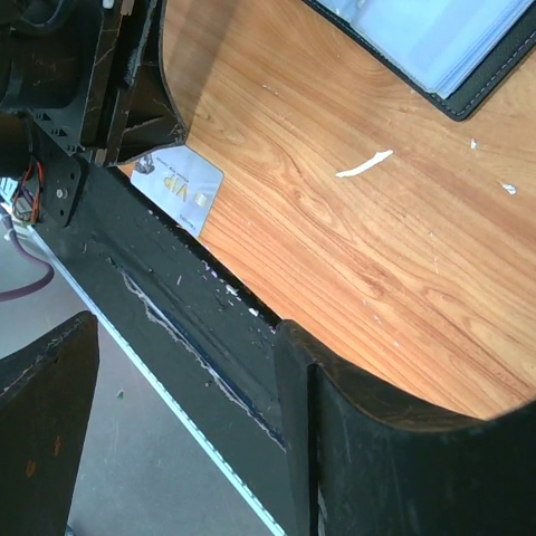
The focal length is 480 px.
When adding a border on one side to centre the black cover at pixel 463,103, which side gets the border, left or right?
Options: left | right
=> right
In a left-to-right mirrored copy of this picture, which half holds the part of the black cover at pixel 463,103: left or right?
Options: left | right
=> left
